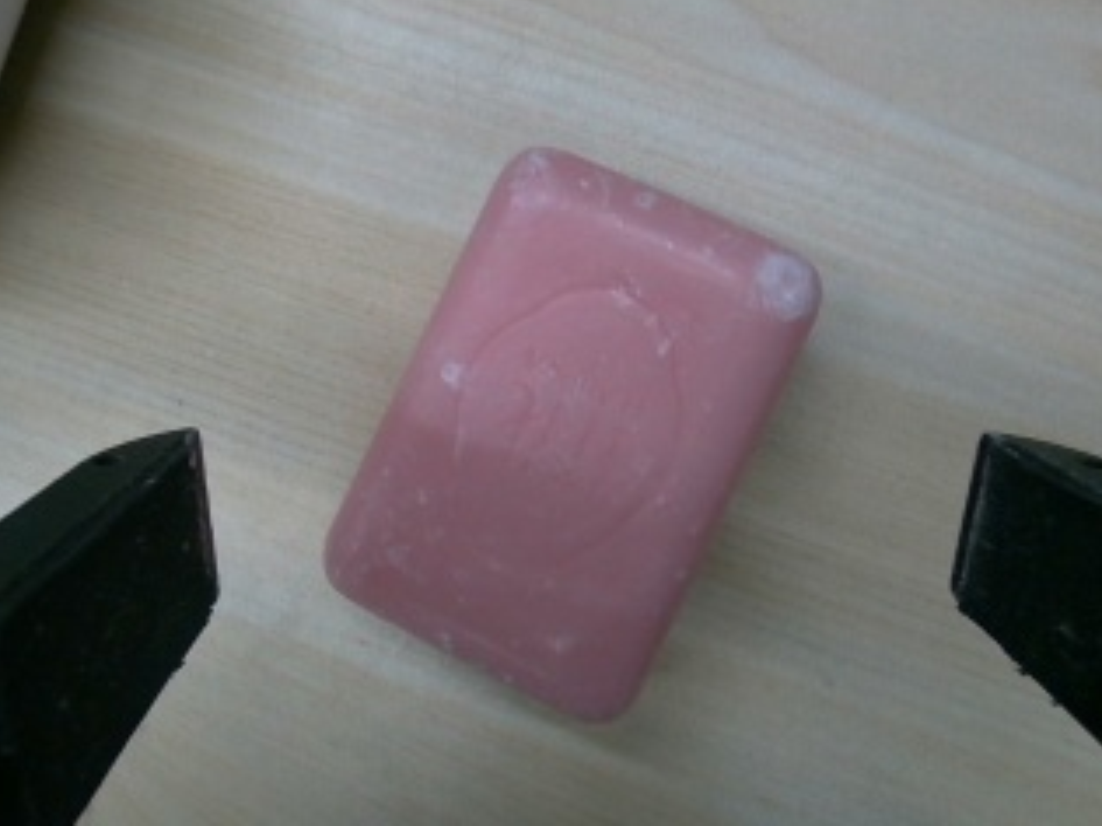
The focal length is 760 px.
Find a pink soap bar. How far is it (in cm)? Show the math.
Location: (613, 337)
Edge pixels: (461, 657), (678, 202)
Size in the image = sqrt((678 - 461)^2 + (657 - 202)^2) = 504 px
Real size ≈ 7.4 cm
Depth = focal length * real size / size in the image = 760 * 7.4 / 504 = 11.2 cm
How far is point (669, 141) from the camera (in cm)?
14.1
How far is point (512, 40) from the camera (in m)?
0.145
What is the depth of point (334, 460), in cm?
14.5
